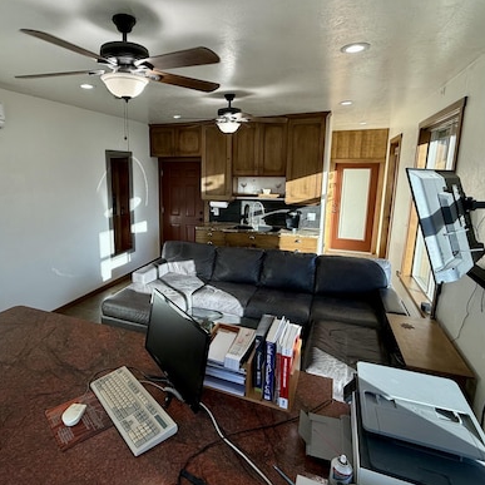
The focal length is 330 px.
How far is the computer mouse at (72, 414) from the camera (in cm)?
114.9
